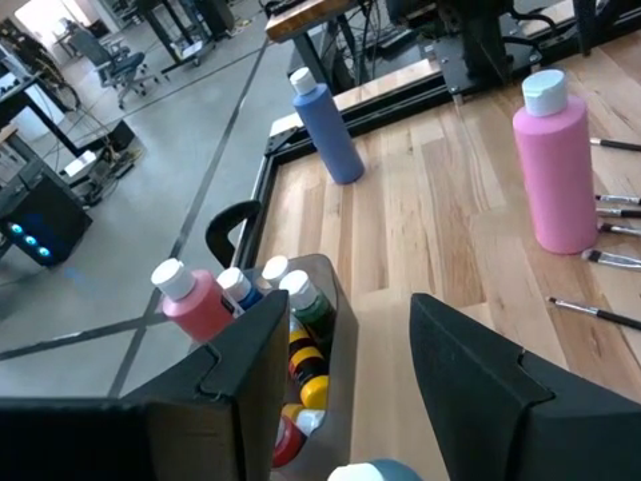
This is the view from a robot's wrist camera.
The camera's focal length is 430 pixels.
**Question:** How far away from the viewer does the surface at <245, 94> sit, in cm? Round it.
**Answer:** It's roughly 388 cm from the lens.

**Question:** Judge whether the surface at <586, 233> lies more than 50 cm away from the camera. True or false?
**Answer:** false

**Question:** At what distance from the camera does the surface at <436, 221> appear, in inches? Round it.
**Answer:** Its depth is about 19 in.

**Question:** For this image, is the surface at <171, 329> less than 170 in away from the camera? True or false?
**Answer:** true

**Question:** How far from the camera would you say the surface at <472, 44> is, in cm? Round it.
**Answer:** Close to 60 cm.

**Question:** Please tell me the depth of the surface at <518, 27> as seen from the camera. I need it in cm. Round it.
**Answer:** I'd estimate 66 cm.

